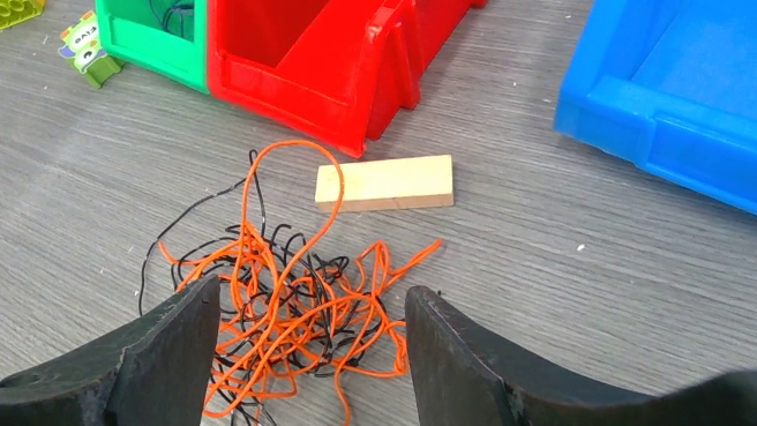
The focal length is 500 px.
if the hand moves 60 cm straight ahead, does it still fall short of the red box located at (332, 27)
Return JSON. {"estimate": false}
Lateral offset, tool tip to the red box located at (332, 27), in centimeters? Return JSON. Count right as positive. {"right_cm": 1.1}
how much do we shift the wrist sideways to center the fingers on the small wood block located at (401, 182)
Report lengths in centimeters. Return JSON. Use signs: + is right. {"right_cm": 4.6}
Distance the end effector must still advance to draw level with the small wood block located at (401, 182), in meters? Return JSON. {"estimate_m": 0.111}
